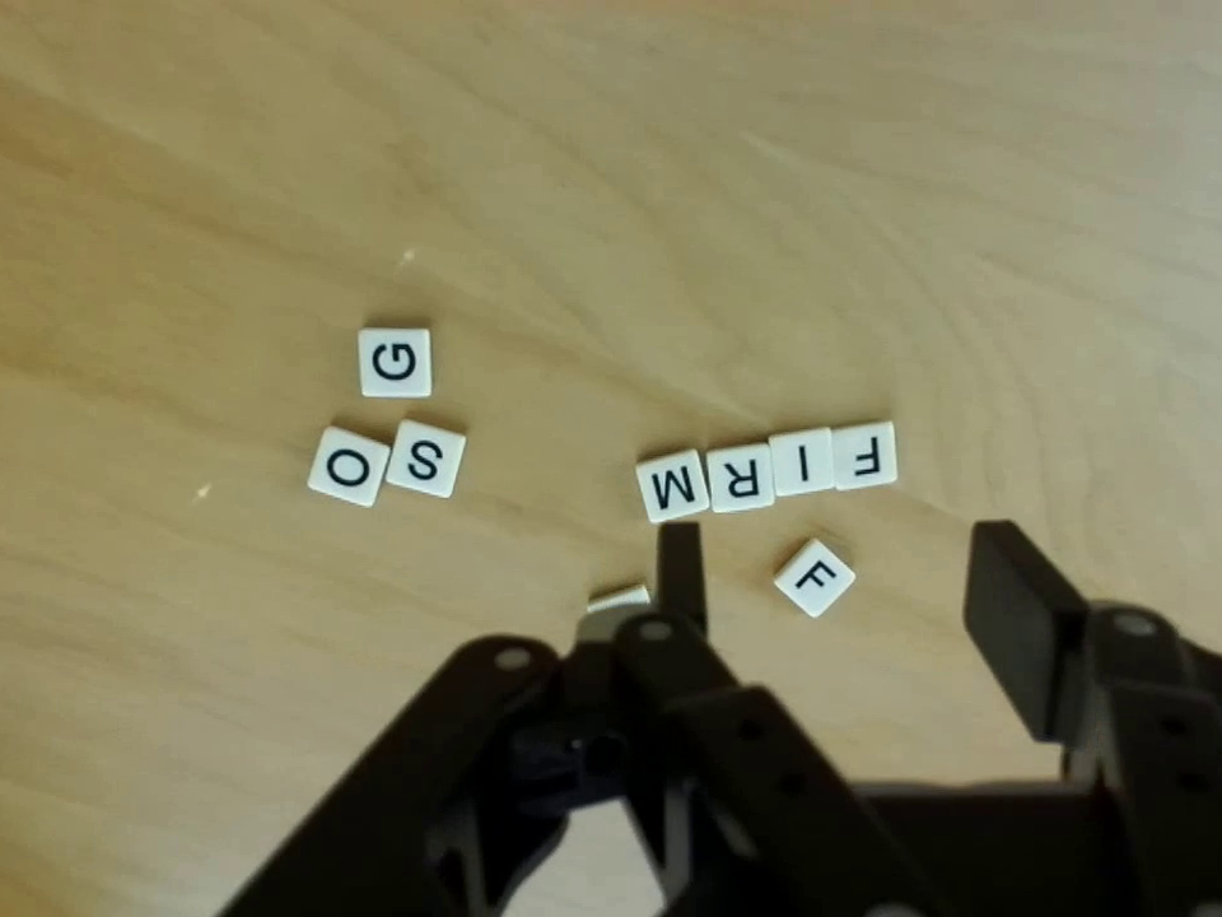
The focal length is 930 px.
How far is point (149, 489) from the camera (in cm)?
26.4
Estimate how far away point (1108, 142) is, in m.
0.27
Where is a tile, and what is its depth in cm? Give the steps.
Location: (353, 456)
Endpoints: (316, 456), (381, 477)
Size in pixels = sqrt((381 - 316)^2 + (477 - 456)^2) = 68 px
Physical size ≈ 1.9 cm
Distance = focal length * physical size / size in pixels = 930 * 1.9 / 68 = 26.0 cm
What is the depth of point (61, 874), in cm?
29.3
